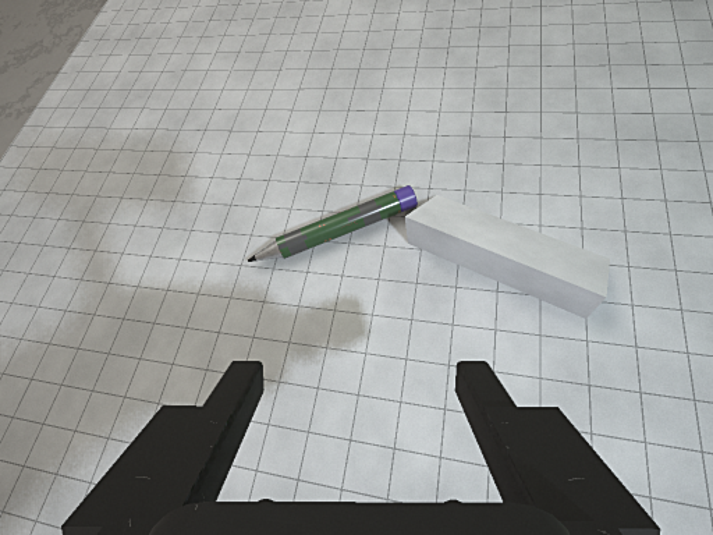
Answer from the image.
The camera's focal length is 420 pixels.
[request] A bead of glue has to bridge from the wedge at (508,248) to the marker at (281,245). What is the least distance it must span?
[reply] 0.3 inches
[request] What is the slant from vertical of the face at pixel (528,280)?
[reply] 0 degrees
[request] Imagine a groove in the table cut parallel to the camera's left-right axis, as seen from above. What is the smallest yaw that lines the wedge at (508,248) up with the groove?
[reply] 31 degrees
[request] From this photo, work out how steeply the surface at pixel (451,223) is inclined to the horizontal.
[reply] 37 degrees
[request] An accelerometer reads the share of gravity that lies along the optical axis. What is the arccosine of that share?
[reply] 28 degrees
